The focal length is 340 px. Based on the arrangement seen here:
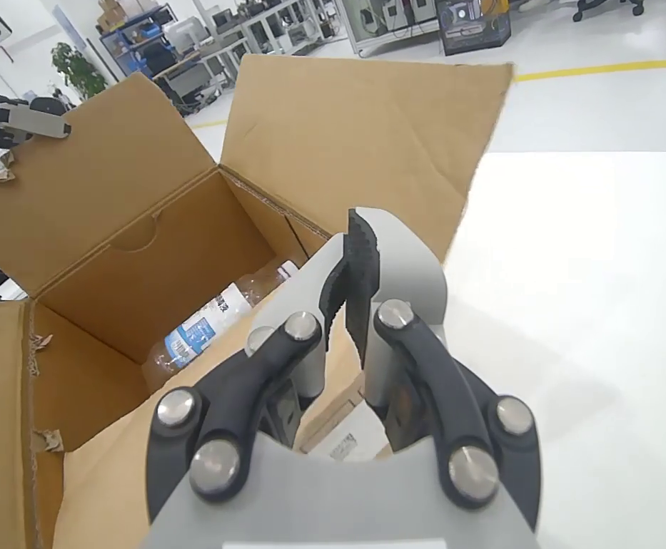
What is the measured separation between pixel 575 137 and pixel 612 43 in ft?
3.417

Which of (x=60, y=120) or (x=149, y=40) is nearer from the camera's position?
(x=60, y=120)

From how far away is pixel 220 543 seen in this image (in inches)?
2.10

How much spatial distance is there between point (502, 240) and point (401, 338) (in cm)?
36.8

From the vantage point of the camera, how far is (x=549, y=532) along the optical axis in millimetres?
224

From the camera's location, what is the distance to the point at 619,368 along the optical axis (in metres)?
0.261

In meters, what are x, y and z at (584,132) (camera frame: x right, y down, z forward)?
(1.090, -0.606, 1.353)

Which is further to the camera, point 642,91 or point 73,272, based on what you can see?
point 642,91

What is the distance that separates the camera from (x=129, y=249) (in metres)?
0.385

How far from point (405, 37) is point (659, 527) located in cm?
376.6

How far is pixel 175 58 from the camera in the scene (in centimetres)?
486.9

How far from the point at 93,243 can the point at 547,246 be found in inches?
19.22

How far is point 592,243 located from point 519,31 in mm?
2999

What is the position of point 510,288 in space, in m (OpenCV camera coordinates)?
(0.181, 0.017, 0.348)

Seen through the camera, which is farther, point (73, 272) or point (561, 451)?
point (73, 272)

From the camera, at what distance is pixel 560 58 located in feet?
6.061

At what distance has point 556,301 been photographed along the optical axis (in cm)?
31.8

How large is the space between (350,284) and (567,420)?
250 mm

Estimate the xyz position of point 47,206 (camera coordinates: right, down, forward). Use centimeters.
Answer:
(-29.1, -6.7, 34.3)

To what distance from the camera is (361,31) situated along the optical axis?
3.226 meters

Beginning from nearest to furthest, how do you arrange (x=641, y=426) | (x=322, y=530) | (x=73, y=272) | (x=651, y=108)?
(x=322, y=530) → (x=641, y=426) → (x=73, y=272) → (x=651, y=108)

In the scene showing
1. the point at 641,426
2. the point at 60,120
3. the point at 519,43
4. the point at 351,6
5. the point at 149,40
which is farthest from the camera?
the point at 149,40

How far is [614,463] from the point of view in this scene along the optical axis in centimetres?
22.9
